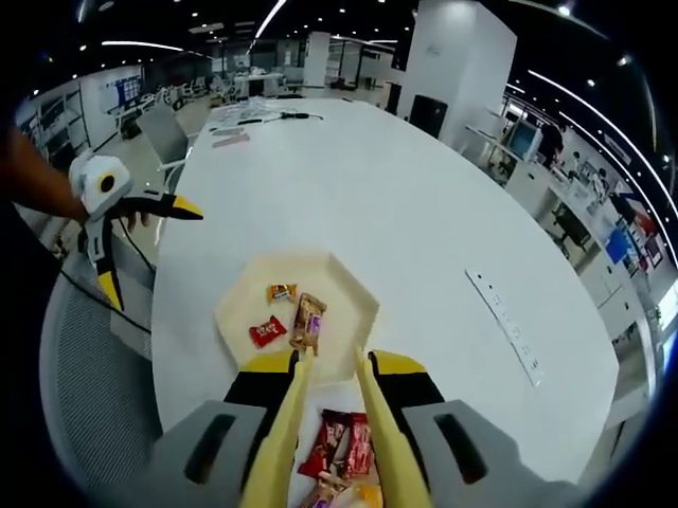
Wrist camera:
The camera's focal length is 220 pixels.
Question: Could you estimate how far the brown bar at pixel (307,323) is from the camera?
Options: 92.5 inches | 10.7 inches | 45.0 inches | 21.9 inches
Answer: 10.7 inches

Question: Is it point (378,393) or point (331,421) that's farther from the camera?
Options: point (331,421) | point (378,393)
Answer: point (331,421)

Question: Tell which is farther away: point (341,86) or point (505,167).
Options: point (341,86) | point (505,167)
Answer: point (341,86)

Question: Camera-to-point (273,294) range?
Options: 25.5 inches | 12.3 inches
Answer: 12.3 inches

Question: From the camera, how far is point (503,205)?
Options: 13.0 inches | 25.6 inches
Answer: 25.6 inches

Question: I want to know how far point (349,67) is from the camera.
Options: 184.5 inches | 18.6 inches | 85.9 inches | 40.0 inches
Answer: 184.5 inches

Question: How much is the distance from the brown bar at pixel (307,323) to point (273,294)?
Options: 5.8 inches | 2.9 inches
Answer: 2.9 inches

